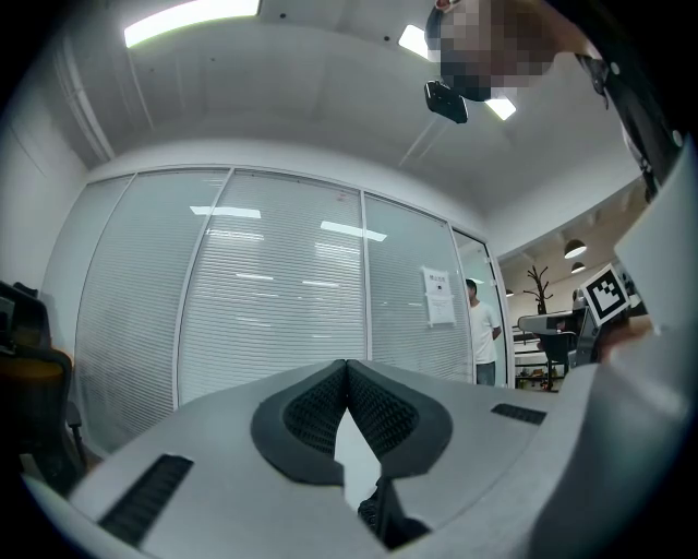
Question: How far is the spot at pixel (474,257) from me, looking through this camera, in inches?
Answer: 63.3 in

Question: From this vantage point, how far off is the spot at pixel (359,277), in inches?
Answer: 38.6 in

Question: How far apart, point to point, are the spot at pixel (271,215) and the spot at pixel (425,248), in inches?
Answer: 45.8 in

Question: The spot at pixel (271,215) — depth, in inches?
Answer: 35.8 in

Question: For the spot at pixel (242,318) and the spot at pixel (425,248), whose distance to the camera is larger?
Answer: the spot at pixel (425,248)

